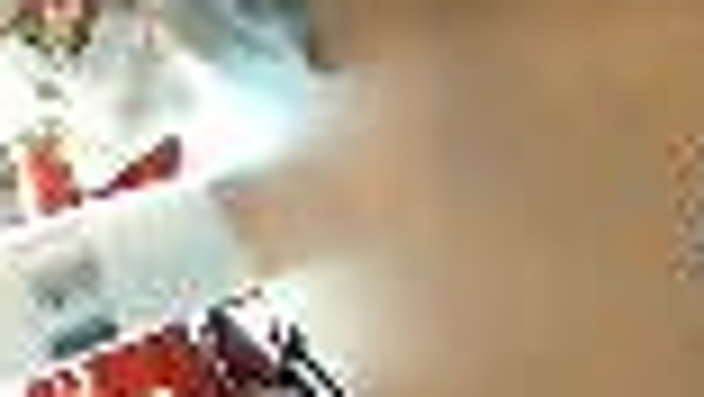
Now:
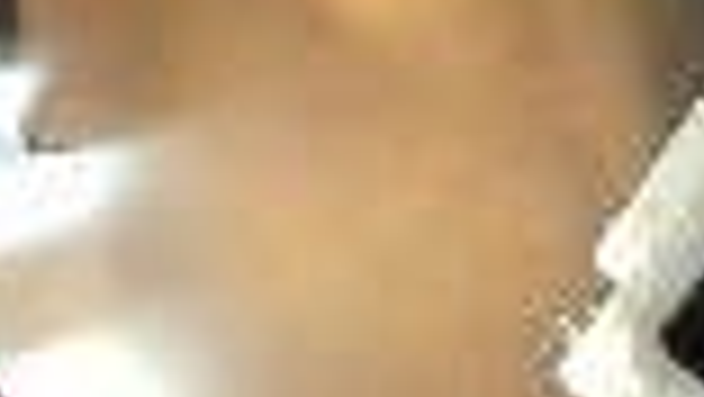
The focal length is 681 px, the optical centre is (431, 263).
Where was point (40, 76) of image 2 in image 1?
[324, 10]
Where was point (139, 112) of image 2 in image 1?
[418, 43]
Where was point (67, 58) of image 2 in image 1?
out of view
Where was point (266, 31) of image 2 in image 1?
out of view
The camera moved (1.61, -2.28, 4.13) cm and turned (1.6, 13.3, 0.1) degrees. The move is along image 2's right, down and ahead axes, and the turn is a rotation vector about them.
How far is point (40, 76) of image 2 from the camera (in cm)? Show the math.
In image 1: (324, 10)
Lens distortion: too large to triangulate
Depth ≈ 14.4 cm
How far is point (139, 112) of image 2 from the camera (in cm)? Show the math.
In image 1: (418, 43)
Lens distortion: too large to triangulate
Depth ≈ 12.2 cm
